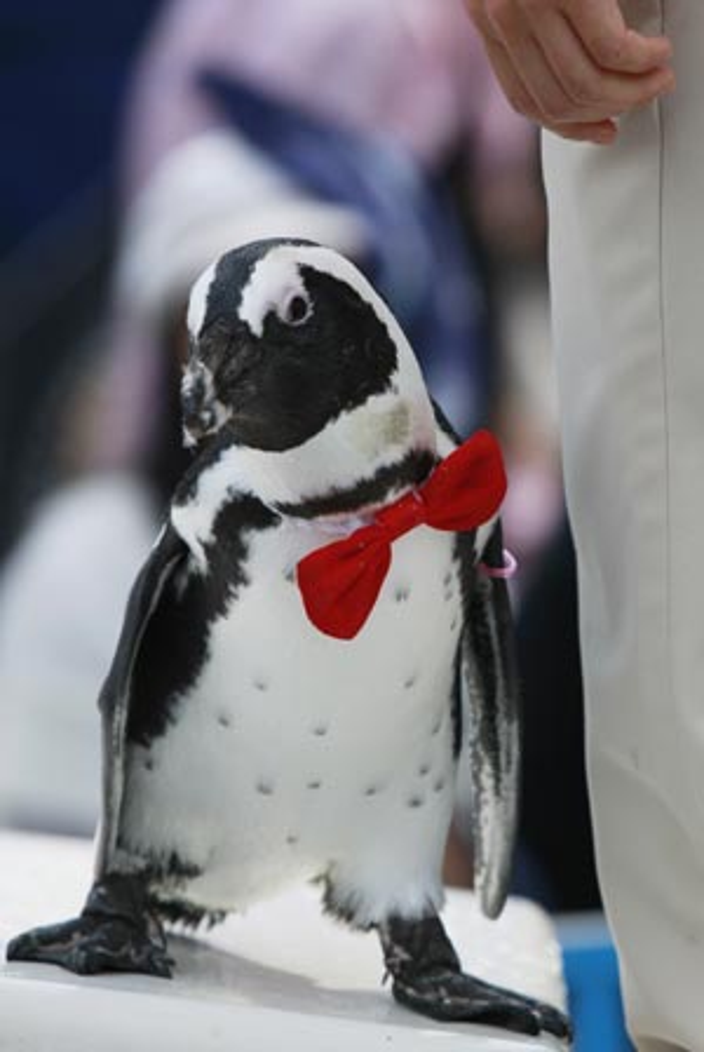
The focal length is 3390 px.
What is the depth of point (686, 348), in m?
1.620
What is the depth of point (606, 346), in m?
1.662
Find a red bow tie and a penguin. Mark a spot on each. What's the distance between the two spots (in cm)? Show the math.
Red bow tie: pixel (371, 545), depth ≈ 160.2 cm
Penguin: pixel (289, 691), depth ≈ 162.5 cm
Difference in the image plane ≈ 8.0 cm
Depth difference = 162.5 − 160.2 = 2.3 cm
Straight-line distance = √(difference in the image plane² + depth difference²) = √(8.0² + 2.3²) = 8.3 cm
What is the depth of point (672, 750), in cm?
164.6
